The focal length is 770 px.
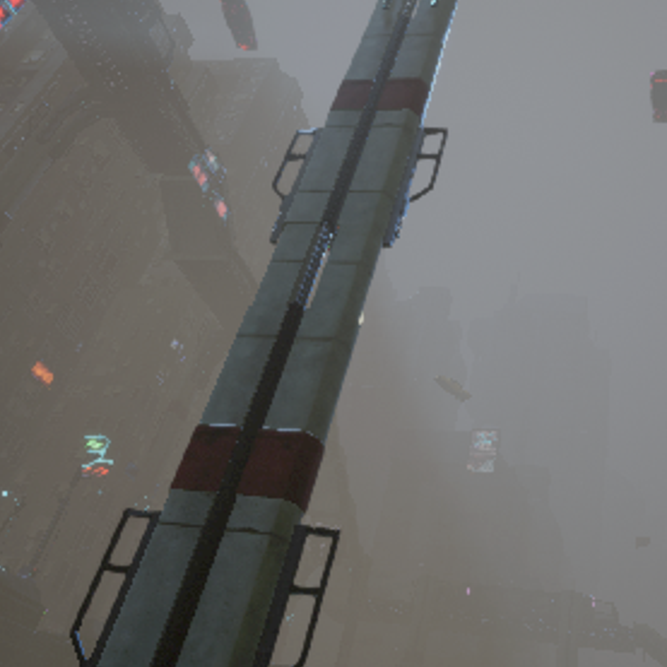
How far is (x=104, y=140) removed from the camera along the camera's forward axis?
66279 millimetres

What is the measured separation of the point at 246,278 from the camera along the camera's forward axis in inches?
2560

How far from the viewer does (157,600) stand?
12.4 meters

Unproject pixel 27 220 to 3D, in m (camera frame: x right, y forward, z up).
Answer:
(-21.24, 61.35, 8.84)

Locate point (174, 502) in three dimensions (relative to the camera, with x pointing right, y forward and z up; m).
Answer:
(-2.26, 13.25, -2.48)

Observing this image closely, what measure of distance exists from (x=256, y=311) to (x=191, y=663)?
5816 mm

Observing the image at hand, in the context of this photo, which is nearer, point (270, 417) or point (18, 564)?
point (270, 417)

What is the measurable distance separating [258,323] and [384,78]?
22.9ft

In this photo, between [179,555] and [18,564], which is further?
[18,564]

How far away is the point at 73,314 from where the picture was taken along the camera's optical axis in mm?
65348

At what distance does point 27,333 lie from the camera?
63447 millimetres

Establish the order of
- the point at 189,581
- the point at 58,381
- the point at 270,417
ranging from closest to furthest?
the point at 189,581 < the point at 270,417 < the point at 58,381

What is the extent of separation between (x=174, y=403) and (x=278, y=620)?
58.0m

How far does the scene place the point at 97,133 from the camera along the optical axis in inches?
2577

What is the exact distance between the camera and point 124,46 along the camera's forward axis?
164 ft

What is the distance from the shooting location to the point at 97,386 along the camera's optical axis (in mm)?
75776

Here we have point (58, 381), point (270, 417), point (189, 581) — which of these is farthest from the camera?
point (58, 381)

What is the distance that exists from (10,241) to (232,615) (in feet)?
177

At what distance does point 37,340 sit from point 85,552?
1815 centimetres

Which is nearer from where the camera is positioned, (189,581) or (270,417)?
(189,581)

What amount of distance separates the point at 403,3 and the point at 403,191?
269 inches

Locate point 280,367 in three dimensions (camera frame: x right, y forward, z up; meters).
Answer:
(-0.76, 14.04, -0.48)

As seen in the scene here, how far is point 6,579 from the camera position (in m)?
49.4
